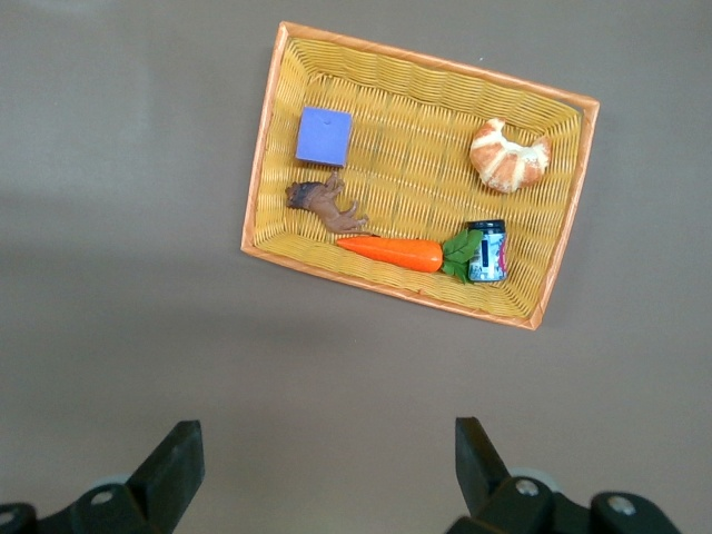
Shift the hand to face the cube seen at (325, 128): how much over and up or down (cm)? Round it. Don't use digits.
Left three centimetres, up nineteen centimetres.

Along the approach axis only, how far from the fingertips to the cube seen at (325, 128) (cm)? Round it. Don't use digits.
Thirty-eight centimetres.

